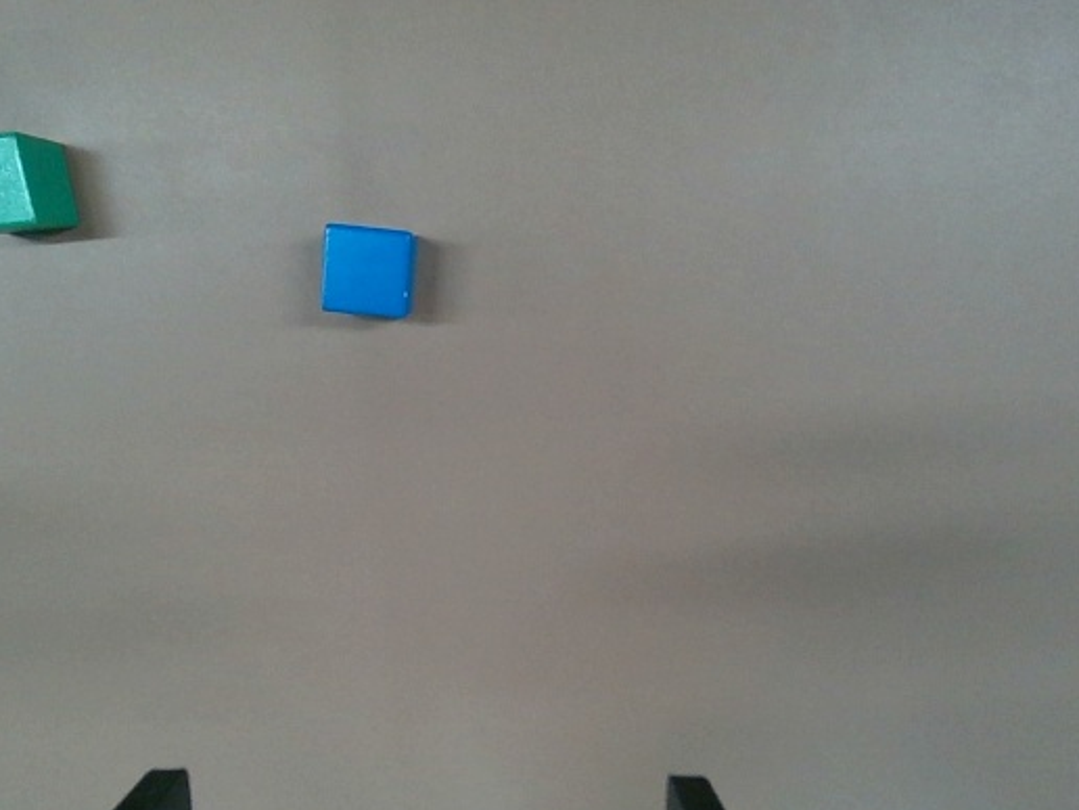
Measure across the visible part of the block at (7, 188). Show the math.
Physical size ≈ 5.2 cm
Opposite edges: (2, 132), (11, 230)
Size in pixels = sqrt((11 - 2)^2 + (230 - 132)^2) = 98 px
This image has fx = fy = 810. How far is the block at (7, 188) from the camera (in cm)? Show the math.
Distance = focal length * physical size / size in pixels = 810 * 5.2 / 98 = 43.0 cm
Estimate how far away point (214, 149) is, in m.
0.49
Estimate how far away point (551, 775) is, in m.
0.60
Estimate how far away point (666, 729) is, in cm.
59.3
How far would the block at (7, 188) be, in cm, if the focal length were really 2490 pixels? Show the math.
Distance = focal length * physical size / size in pixels = 2490 * 5.2 / 98 = 132.1 cm
